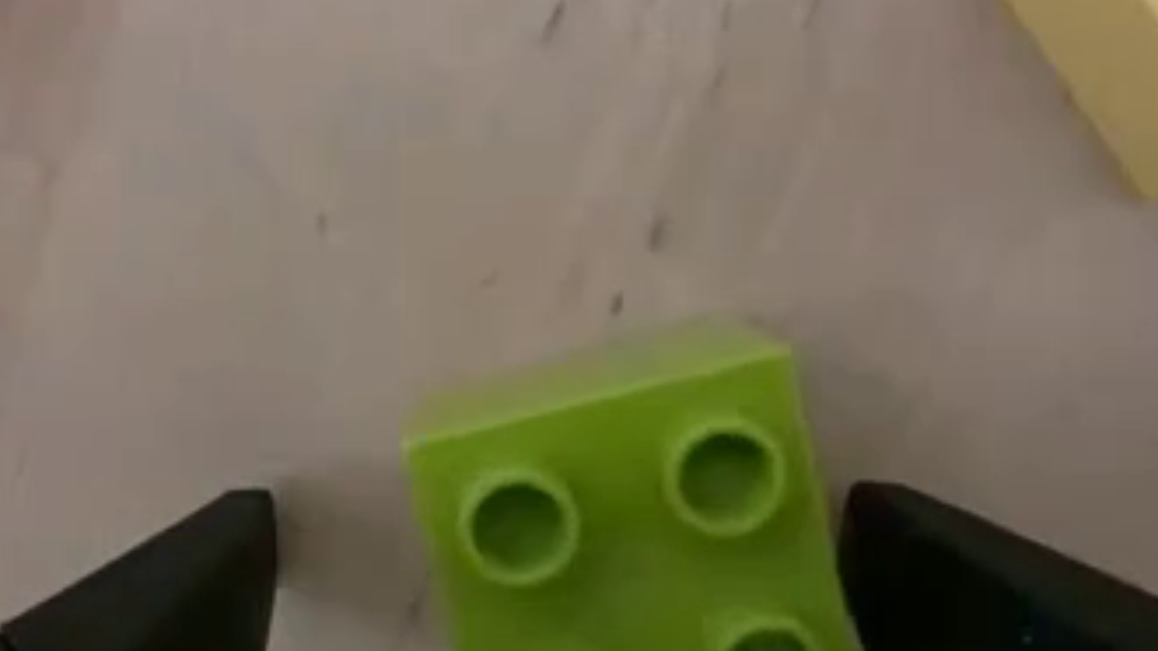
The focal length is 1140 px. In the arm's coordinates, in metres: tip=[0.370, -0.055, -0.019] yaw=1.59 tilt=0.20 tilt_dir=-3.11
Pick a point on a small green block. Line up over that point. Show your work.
Small green block: pixel (638, 551)
Spot straight below the gripper: (569, 530)
Gap right in the picture ≈ 0.003 m
Gap up in the picture ≈ 0.007 m
Picture right, in the arm's axes = (cos(yaw), sin(yaw)) = (cos(1.59), sin(1.59)) = (-0.019, 1.000)
Picture up, in the arm's axes = (-sin(yaw), cos(yaw)) = (-1.000, -0.019)
Move = gap right * picture right + gap up * picture up = 0.003 * (-0.019, 1.000) + 0.007 * (-1.000, -0.019) = (-0.007, 0.003) m
Target = tip + move = (0.370, -0.055) + (-0.007, 0.003) = (0.363, -0.052) m
Distance to move = sqrt((-0.007)^2 + 0.003^2) = 0.008 m
Lined up before moving (within 0.02 m)? 0.008 < 0.02, so yes
